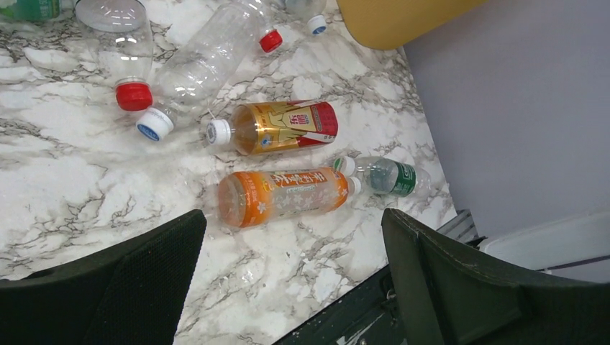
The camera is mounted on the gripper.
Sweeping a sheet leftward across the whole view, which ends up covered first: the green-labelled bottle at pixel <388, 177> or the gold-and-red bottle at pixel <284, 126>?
the green-labelled bottle

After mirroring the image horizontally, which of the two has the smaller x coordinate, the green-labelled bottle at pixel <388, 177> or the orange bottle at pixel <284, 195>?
the green-labelled bottle

